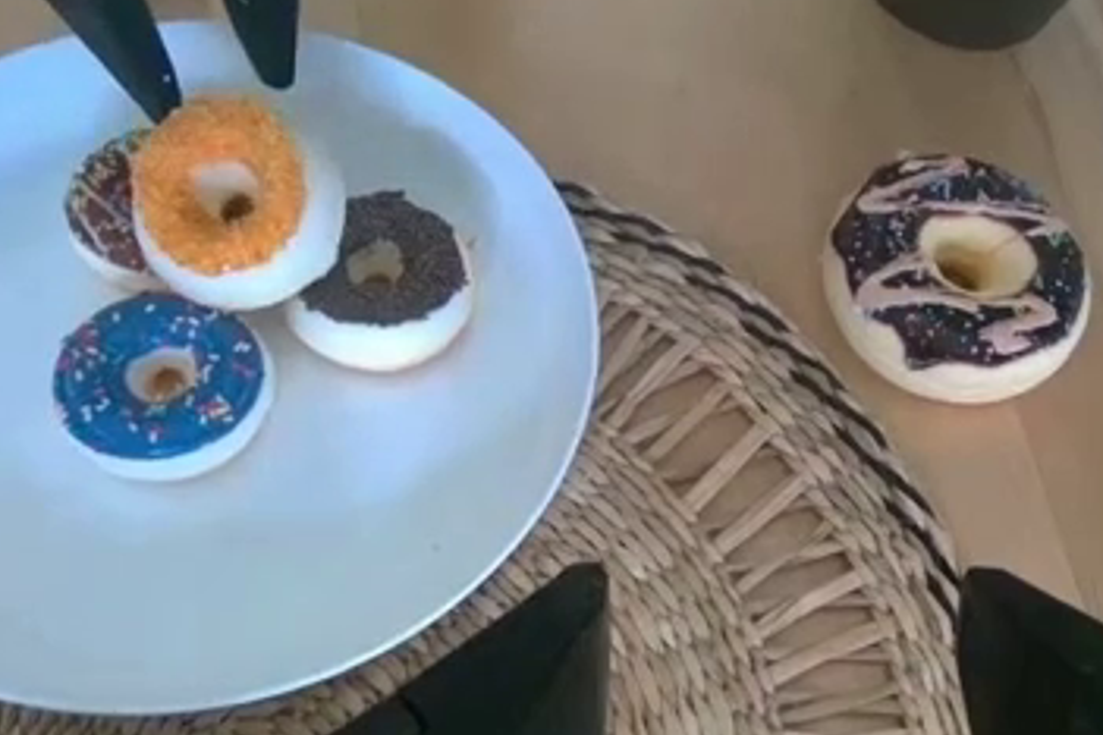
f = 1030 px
Viewed from the camera, which direction does the blue sprinkled donut located at [164, 372] move if it trades places with the chocolate-topped donut located at [953, 259]: right or left?
1. right
2. left
1
If the blue sprinkled donut located at [164, 372] tows the chocolate-topped donut located at [953, 259] behind it, which way is the pair heading in the image, right or left?
1. left
2. right
1
